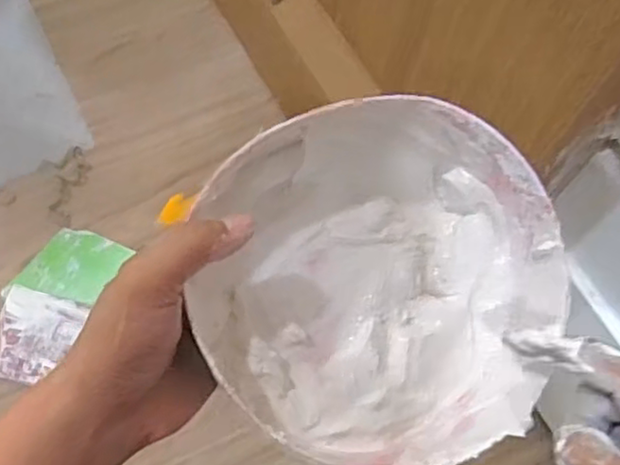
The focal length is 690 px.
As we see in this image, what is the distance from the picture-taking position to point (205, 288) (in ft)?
1.194

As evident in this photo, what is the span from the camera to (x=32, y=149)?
2.711ft

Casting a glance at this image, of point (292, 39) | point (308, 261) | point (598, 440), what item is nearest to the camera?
point (598, 440)

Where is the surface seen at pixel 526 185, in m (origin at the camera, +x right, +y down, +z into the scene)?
(0.117, -0.024, 0.400)

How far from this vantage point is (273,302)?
38.4 cm

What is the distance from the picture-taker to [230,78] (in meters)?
0.915

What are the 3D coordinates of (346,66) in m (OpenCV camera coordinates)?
(0.035, -0.181, 0.783)

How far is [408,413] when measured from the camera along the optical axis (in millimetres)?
406

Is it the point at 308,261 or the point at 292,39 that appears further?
the point at 292,39

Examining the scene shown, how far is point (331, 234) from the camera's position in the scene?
0.403 m

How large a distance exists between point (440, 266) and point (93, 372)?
8.87 inches

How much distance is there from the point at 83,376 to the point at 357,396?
16.1cm

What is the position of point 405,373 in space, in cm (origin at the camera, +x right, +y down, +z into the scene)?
(5.4, 8.3, 40.7)

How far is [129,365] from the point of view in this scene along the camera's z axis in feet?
1.003

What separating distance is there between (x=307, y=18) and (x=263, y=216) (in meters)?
0.492

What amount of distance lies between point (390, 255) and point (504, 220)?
69 mm

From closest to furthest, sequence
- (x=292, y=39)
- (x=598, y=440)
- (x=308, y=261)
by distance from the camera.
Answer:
(x=598, y=440)
(x=308, y=261)
(x=292, y=39)

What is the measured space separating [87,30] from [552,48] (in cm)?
68.0

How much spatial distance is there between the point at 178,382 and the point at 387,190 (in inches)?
6.67

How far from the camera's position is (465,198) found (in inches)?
16.79

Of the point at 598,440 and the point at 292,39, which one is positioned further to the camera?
the point at 292,39

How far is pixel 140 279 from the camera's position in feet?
0.994
